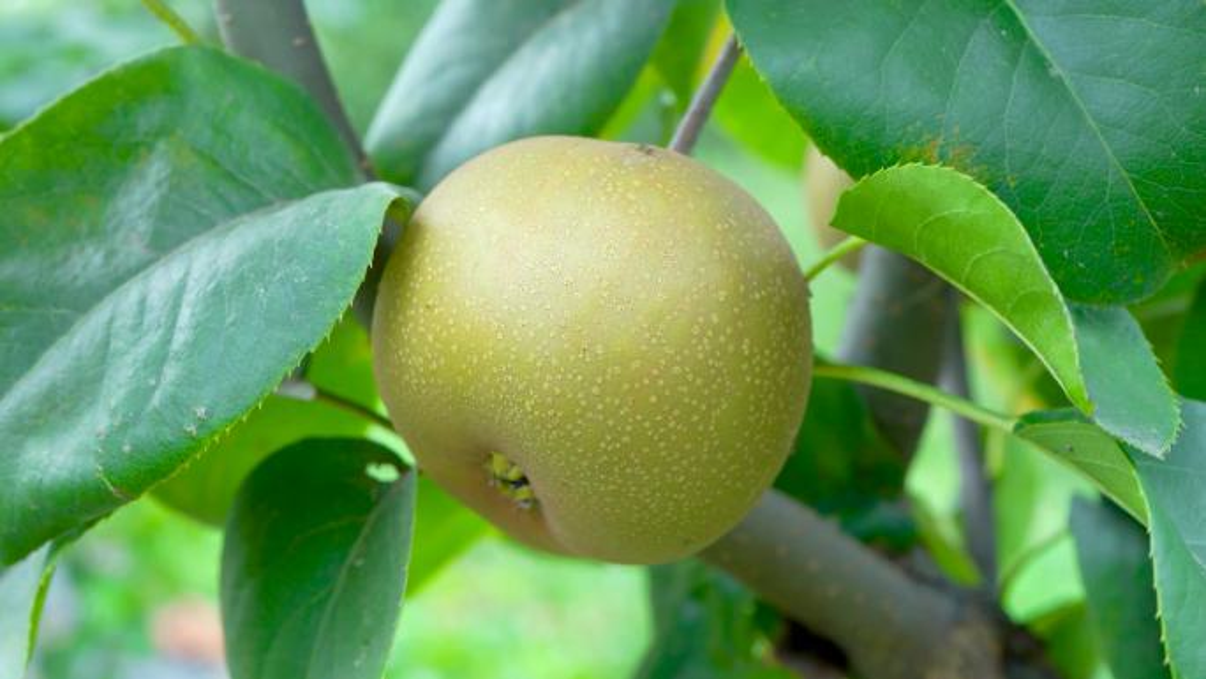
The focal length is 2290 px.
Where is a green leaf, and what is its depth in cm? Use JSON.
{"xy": [1018, 295], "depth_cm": 38.5}
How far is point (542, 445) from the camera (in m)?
0.407
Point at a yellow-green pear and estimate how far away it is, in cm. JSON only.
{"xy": [595, 346], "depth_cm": 39.6}
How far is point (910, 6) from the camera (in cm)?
41.1
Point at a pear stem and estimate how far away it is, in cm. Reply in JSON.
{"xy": [706, 99], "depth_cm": 46.0}
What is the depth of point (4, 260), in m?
0.421
